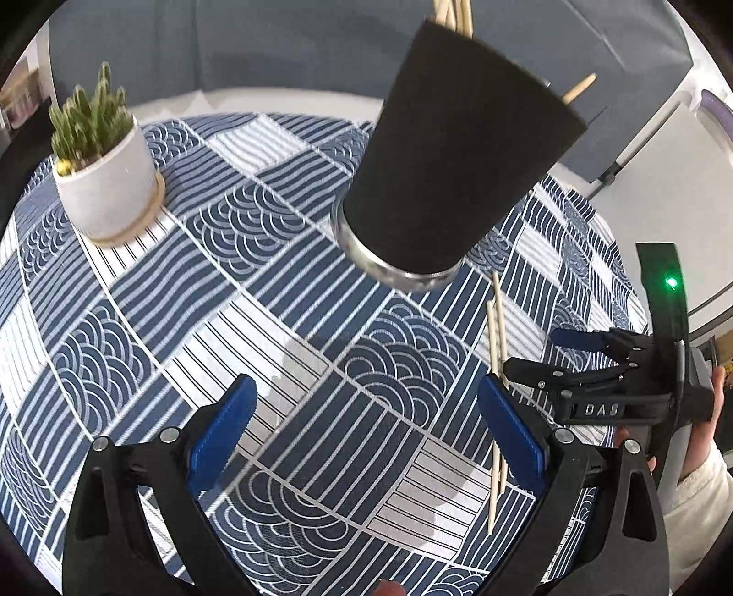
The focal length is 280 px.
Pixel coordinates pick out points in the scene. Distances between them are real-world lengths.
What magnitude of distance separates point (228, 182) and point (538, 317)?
31.6cm

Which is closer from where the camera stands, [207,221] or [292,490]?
[292,490]

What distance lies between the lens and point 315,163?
240 mm

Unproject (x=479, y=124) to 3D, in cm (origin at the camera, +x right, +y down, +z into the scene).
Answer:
(5.1, -7.7, 10.0)

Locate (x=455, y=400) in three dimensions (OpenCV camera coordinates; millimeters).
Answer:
(64, 72, 183)

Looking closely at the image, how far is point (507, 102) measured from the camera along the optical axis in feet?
0.279

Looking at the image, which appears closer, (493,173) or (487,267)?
(493,173)

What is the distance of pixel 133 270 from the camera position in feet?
0.482

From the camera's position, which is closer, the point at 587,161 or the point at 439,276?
the point at 439,276

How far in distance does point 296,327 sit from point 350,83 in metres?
0.333

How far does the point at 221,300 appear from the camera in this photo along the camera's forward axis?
0.162m

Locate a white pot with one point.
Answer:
(106, 179)

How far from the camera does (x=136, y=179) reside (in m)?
0.130

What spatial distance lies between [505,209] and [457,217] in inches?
1.30

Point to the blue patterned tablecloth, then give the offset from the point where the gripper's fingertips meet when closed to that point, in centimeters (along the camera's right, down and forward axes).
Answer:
(228, 284), offset (-8.8, -4.4, 3.7)

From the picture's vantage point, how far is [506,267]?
0.262 m

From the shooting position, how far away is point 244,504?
0.115m

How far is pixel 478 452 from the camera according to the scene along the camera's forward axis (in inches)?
6.70

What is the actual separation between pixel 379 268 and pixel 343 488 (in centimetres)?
14.9

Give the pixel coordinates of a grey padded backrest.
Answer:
[274, 41]

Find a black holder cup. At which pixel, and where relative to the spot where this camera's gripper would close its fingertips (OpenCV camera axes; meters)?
[458, 165], offset (0.046, -0.099, -0.009)
